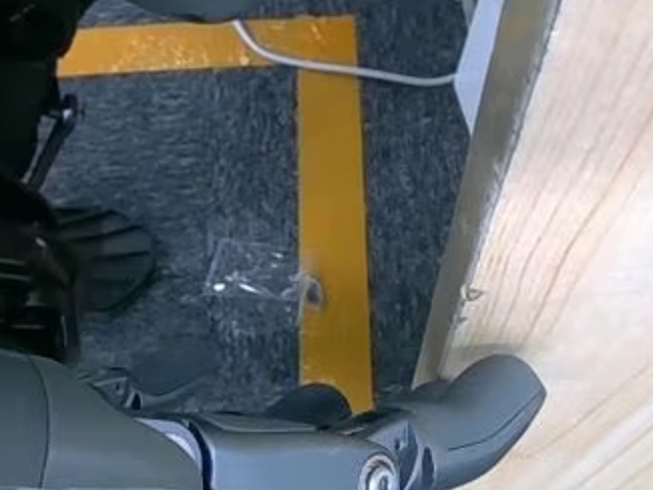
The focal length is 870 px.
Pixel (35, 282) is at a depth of 307 millimetres.
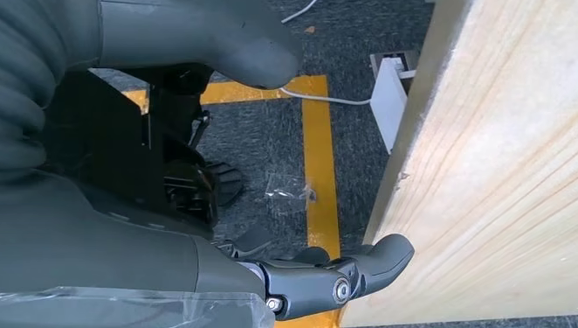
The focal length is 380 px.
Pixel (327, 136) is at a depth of 688 millimetres.
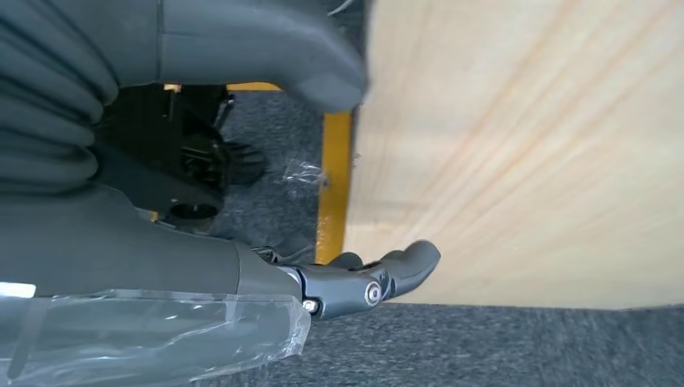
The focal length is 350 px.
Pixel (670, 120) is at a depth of 122 millimetres.
